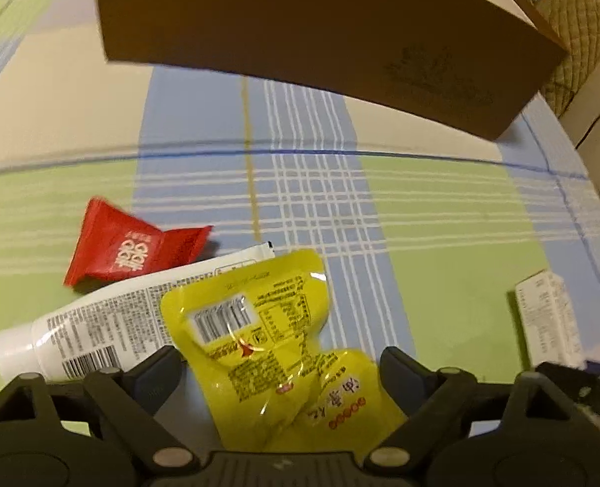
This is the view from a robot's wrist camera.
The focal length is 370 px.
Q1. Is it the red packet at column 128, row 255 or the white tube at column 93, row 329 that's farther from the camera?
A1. the red packet

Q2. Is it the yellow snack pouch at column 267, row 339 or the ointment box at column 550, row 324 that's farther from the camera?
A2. the ointment box

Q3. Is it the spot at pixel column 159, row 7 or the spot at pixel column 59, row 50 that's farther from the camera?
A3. the spot at pixel column 59, row 50

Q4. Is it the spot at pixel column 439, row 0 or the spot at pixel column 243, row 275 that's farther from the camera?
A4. the spot at pixel column 439, row 0

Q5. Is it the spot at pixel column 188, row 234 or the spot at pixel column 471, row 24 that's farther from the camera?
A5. the spot at pixel column 471, row 24

